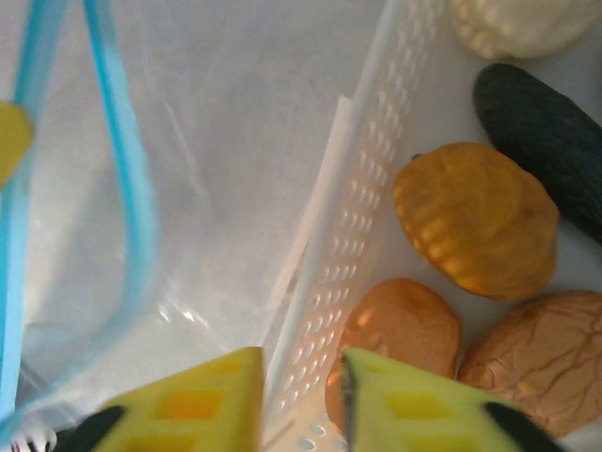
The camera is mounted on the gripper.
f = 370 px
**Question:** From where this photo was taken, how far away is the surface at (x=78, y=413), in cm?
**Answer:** 34

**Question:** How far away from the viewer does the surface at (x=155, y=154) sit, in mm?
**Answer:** 324

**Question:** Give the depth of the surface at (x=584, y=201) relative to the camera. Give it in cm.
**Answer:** 17

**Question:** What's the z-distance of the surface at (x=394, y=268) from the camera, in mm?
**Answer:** 231

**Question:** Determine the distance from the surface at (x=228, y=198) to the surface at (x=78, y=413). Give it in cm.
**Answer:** 25

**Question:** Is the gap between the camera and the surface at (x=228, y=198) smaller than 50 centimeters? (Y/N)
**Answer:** Y.

